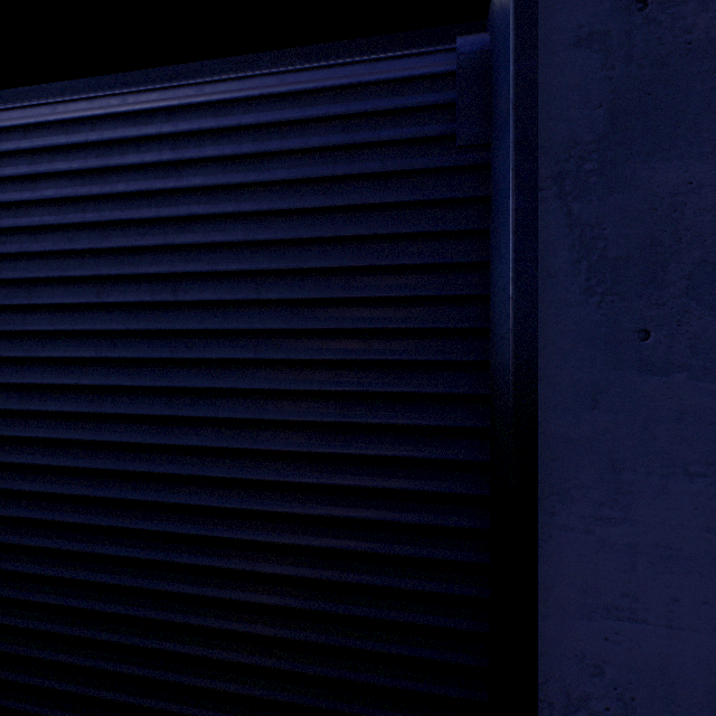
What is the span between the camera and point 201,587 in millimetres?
1646

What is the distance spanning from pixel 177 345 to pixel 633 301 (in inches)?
71.6

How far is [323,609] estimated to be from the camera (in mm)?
1548

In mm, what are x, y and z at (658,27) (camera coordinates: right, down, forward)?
(944, -1039, 1125)

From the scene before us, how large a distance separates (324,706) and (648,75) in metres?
2.64

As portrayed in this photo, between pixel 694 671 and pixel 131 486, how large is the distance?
2211 millimetres

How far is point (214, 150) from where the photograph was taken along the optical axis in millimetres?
1696

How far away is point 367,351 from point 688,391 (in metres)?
1.07

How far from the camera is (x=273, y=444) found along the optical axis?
1.61 metres

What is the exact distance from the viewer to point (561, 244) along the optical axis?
1156mm

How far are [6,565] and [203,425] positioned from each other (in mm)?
1321

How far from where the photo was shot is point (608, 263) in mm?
1132

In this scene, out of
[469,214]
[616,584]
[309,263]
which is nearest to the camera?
[616,584]

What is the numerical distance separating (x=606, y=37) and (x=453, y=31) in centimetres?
74

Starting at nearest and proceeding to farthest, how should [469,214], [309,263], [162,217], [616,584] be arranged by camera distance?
[616,584], [469,214], [309,263], [162,217]

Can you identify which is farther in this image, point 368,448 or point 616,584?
point 368,448

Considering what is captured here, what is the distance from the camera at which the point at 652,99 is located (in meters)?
1.12

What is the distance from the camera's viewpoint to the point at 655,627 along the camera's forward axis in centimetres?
108

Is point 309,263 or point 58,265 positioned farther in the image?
point 58,265

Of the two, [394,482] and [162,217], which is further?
[162,217]

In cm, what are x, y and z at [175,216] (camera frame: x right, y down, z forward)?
(-88, -68, 172)

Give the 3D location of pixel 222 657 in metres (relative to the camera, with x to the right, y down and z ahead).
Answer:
(-0.62, 1.35, 1.62)

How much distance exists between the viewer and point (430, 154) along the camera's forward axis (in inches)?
60.0
